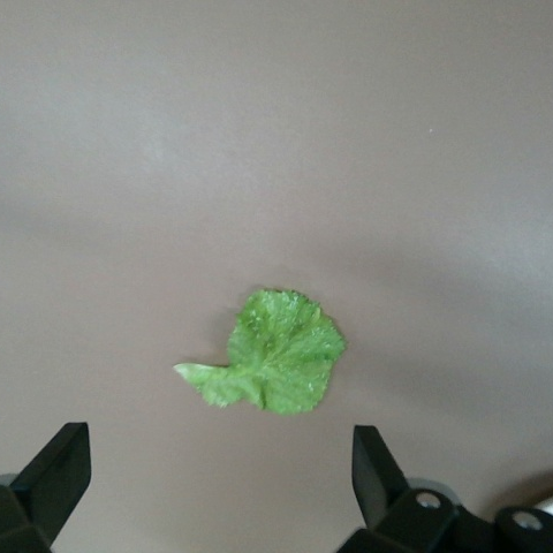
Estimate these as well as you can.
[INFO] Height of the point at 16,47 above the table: 0 mm
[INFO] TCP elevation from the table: 287 mm
